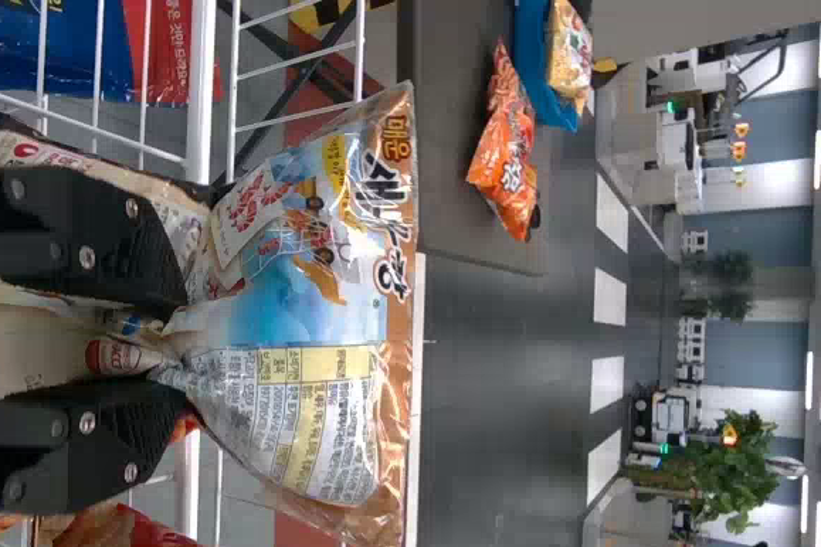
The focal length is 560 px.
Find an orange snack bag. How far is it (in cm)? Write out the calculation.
Location: (504, 176)
Edges: (501, 40), (501, 221)
Size in the image = 221 - 40 = 181 px
True size: about 35.2 cm
Distance from the camera = focal length * true size / size in the image = 560 * 35.2 / 181 = 108.9 cm
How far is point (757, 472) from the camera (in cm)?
601.7
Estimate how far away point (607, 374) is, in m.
5.594
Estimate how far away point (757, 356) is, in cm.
718.9
